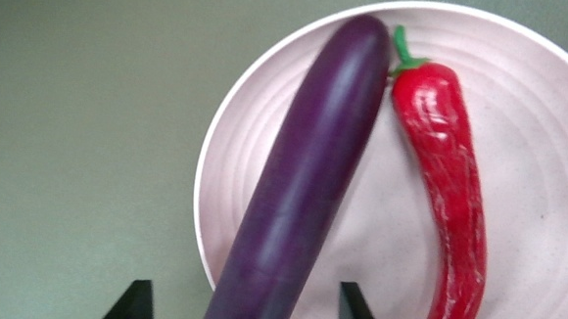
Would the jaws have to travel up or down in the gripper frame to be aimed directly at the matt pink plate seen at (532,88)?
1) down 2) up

2

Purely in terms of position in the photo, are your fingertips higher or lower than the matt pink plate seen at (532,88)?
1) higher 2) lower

2

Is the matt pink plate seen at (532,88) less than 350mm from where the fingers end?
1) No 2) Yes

2

